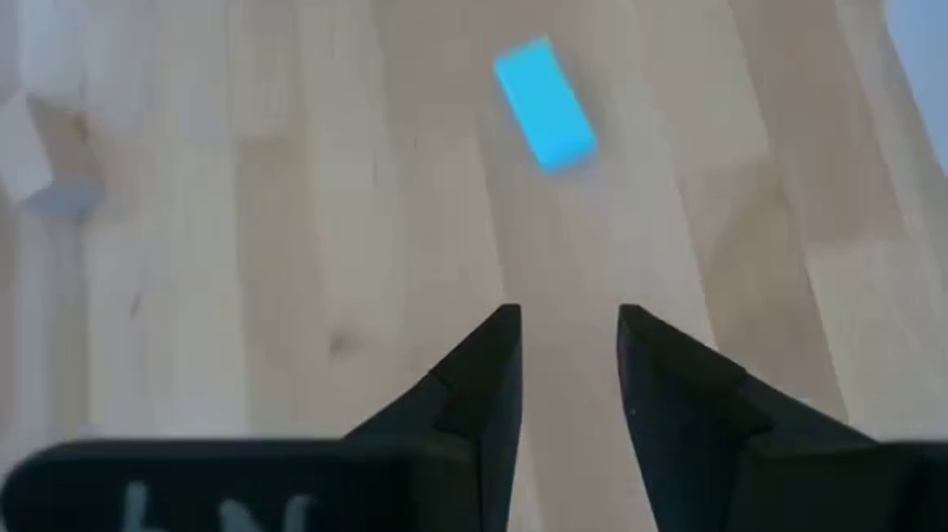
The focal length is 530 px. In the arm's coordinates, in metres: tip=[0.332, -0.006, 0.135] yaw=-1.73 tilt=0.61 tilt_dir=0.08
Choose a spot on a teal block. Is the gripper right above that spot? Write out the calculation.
Teal block: at (547, 105)
Where the gripper would land: (589, 357)
Error right in the picture ≈ -0.016 m
Error up in the picture ≈ 0.119 m
Picture right, in the arm's axes = (cos(yaw), sin(yaw)) = (cos(-1.73), sin(-1.73)) = (-0.159, -0.987)
Picture up, in the arm's axes = (-sin(yaw), cos(yaw)) = (0.987, -0.159)
Move = error right × picture right + error up × picture up = -0.016 × (-0.159, -0.987) + 0.119 × (0.987, -0.159) = (0.120, -0.003) m
Target = tip + move = (0.332, -0.006) + (0.120, -0.003) = (0.452, -0.009) m
Length of the move = √(0.120² + (-0.003)²) = 0.120 m
Lined up (within 0.02 m)? 0.120 ≥ 0.02, so no
